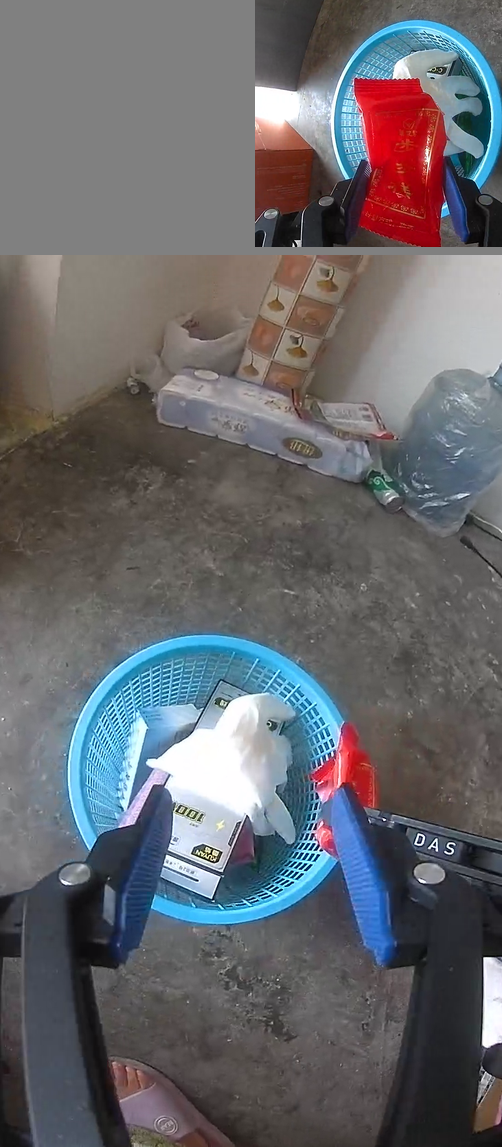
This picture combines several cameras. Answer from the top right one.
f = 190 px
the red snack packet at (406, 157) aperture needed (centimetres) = 4.4
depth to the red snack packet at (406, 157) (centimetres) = 11.2
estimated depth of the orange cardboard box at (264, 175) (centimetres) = 57.5
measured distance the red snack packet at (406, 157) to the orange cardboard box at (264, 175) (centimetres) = 73.4
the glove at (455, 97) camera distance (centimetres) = 22.8
